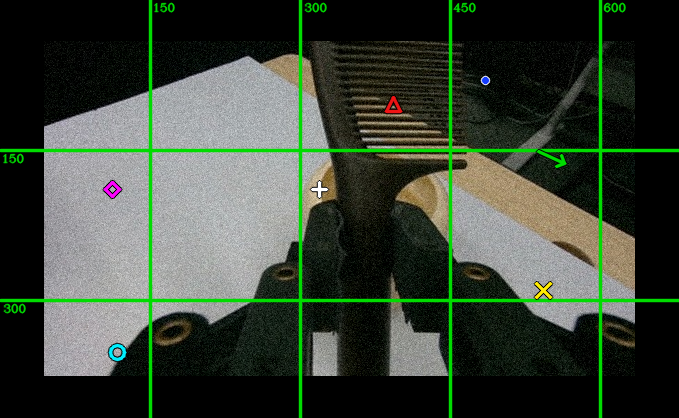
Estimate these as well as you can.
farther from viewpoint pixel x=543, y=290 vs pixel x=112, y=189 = pixel x=112, y=189
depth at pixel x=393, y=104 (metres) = 0.095
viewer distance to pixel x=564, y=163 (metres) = 1.340
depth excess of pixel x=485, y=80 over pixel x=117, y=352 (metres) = 1.465
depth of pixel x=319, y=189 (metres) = 0.199
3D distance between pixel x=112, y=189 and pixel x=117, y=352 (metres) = 0.180
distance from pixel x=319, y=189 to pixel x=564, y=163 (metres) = 1.541
